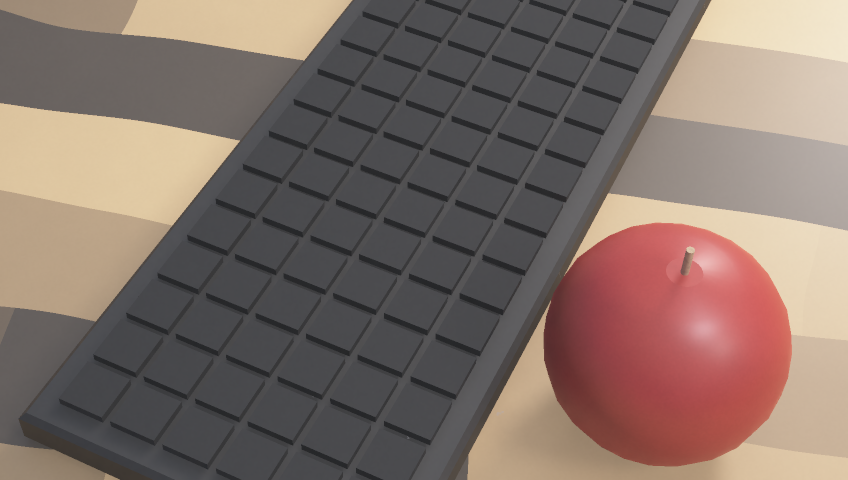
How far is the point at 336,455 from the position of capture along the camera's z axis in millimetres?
433

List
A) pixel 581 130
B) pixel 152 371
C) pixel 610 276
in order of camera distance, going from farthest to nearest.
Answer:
pixel 581 130 → pixel 152 371 → pixel 610 276

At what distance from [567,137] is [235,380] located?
159mm

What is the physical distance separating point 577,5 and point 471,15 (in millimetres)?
45

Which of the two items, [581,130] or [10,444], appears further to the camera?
[581,130]

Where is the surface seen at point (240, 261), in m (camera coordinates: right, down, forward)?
(-0.063, 0.007, 0.486)

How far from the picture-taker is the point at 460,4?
573mm

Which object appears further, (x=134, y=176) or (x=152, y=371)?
(x=134, y=176)

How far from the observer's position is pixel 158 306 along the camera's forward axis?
0.468 m

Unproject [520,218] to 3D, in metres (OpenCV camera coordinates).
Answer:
(0.034, -0.008, 0.498)

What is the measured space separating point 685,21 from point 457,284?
6.63 inches

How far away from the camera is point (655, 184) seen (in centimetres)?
53.4

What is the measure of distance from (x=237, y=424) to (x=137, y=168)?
133mm

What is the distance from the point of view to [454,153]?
51.8cm

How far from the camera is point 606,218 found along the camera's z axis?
52.2cm

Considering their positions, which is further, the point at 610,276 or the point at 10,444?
the point at 10,444

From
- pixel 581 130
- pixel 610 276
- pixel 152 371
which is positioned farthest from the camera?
pixel 581 130

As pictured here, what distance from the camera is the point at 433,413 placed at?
1.456 feet

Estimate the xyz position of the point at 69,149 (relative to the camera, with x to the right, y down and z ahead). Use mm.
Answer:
(-135, -34, 537)

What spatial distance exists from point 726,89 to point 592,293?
7.19 inches

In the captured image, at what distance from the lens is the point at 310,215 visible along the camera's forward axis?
496 millimetres

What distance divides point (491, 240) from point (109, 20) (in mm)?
202

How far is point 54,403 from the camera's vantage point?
446 millimetres
